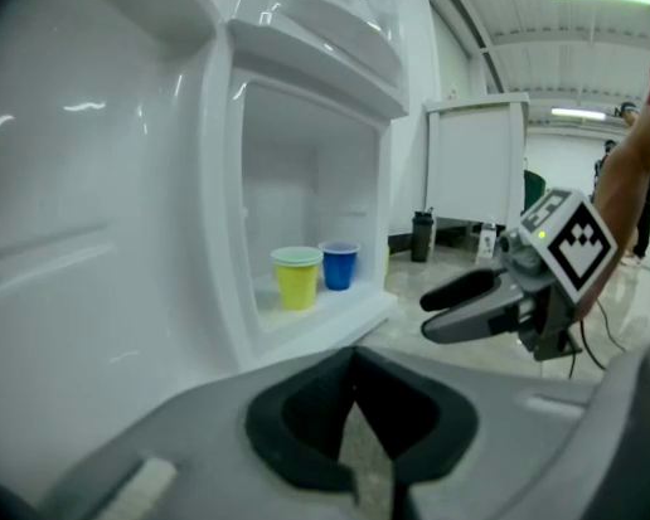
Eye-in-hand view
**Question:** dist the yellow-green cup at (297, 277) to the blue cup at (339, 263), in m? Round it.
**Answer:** 0.09

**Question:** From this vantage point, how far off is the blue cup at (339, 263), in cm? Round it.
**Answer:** 32

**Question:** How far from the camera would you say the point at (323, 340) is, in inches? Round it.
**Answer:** 11

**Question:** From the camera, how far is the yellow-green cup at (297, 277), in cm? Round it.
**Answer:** 26

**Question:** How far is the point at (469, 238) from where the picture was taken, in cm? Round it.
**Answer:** 125

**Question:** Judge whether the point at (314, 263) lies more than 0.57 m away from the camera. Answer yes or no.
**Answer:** no

